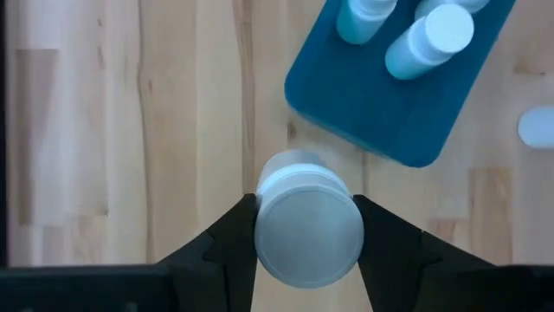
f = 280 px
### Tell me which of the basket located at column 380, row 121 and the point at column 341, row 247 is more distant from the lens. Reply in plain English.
Looks like the basket located at column 380, row 121.

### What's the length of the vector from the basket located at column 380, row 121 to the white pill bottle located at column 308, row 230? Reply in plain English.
approx 8.7 inches

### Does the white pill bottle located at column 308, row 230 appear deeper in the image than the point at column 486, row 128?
No.

